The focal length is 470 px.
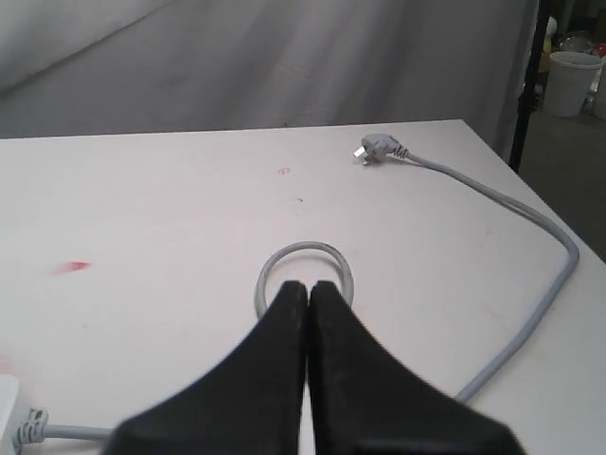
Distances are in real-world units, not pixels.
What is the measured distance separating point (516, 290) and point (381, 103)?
2.192 feet

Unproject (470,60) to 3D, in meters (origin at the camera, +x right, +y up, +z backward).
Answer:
(0.351, 0.312, -0.980)

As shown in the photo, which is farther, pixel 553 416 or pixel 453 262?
pixel 453 262

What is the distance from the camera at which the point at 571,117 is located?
277.8 cm

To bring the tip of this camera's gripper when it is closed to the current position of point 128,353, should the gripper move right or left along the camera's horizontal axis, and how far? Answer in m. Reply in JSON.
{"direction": "left", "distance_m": 0.128}

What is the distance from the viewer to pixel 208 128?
3.229ft

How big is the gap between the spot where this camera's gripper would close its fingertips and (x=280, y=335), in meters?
0.04

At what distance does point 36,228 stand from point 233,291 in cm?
22.5

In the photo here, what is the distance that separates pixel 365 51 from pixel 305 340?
3.001 ft

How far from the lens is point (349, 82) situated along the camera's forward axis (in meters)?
0.96

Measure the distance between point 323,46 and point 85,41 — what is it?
17.37 inches

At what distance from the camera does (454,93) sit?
3.322 feet

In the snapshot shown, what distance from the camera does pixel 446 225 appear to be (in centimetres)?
48.2

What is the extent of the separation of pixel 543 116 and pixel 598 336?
109.65 inches

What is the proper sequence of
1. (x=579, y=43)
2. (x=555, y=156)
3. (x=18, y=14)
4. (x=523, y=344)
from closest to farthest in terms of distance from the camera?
(x=523, y=344), (x=18, y=14), (x=555, y=156), (x=579, y=43)

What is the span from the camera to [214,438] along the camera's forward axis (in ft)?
0.17

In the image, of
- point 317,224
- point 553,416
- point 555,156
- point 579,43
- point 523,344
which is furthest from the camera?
point 579,43

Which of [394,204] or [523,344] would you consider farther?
[394,204]

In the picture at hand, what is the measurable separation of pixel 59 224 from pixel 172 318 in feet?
0.63

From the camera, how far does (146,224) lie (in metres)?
0.48

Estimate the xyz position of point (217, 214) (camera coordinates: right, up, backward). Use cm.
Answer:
(-9.0, -0.5, -49.4)

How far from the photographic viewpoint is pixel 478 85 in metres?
1.01

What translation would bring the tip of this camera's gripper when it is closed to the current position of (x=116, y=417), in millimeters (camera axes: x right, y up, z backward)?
(-119, -98, -179)

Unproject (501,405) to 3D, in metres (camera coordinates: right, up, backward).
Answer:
(0.131, -0.128, -0.310)

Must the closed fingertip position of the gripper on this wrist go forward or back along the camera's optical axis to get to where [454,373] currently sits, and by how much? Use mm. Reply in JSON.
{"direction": "forward", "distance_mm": 210}

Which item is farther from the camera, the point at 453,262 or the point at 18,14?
the point at 18,14

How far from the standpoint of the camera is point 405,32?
933 millimetres
